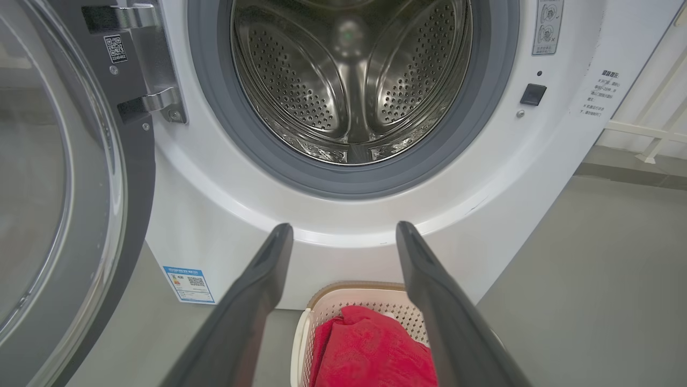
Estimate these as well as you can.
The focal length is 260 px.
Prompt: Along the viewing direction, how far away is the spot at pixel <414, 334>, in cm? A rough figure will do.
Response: 50

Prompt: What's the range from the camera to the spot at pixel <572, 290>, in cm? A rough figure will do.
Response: 70

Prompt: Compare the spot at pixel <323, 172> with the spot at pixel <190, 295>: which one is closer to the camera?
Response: spot at pixel <323, 172>

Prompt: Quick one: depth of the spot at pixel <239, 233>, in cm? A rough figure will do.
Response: 38

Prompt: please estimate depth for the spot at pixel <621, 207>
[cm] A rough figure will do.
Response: 112

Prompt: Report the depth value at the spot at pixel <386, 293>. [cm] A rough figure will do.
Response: 46

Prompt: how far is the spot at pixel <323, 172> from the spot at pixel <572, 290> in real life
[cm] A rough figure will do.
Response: 80

